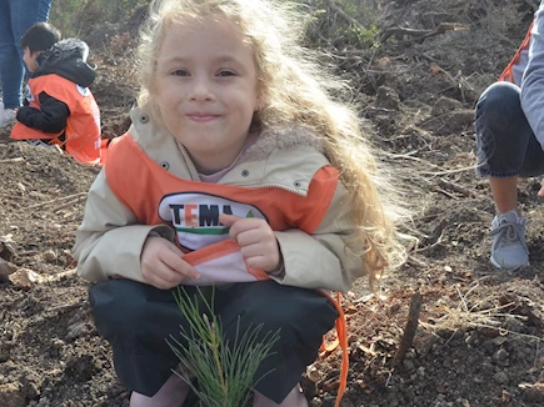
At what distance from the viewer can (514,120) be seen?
112 inches

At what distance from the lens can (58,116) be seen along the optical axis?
475 centimetres

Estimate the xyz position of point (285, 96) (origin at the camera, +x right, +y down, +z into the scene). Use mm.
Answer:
(39, -305, 2078)

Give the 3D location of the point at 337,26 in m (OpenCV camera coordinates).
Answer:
(0.59, -1.60, 6.63)

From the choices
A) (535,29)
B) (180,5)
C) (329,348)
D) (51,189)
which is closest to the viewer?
(180,5)

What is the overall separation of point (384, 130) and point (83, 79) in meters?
2.02

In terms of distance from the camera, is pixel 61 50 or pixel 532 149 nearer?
pixel 532 149

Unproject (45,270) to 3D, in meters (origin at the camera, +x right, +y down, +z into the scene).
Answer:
(-0.97, 0.29, 3.06)

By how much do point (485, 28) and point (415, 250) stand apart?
3.74 meters

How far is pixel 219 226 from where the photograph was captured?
2.01 meters

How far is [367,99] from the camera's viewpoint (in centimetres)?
528

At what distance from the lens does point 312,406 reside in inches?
85.2

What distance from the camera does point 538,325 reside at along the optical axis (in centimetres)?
228

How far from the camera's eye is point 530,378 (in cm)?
209

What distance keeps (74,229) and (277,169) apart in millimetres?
1808

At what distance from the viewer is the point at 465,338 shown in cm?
222

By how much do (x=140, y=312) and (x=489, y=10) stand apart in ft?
17.4

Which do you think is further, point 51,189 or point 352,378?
point 51,189

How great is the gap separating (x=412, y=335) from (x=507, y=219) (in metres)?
0.96

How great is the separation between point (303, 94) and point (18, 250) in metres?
1.77

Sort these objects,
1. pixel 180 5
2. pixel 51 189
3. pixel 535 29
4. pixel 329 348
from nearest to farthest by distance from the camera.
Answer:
pixel 180 5 < pixel 329 348 < pixel 535 29 < pixel 51 189

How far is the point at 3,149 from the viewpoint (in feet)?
15.6

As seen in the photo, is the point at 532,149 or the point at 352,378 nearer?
the point at 352,378
